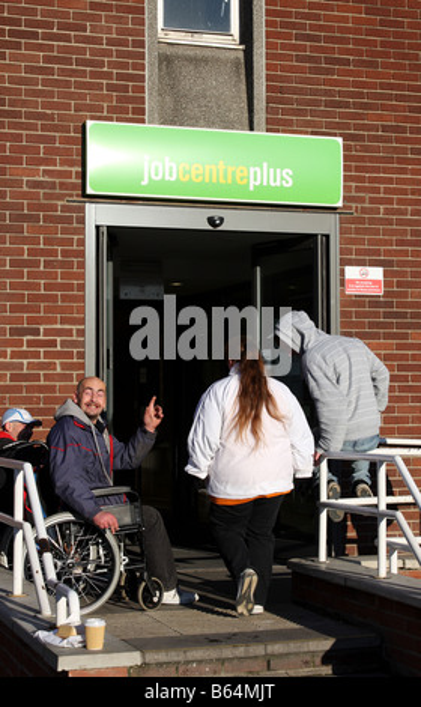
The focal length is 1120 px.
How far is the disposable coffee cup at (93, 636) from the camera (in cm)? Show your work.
Opposite edges: (94, 617), (94, 651)
Real size ~ 15.9 cm
Size in the image = 651 - 617 = 34 px
Distance = focal length * real size / size in the image = 1120 * 15.9 / 34 = 523.8 cm
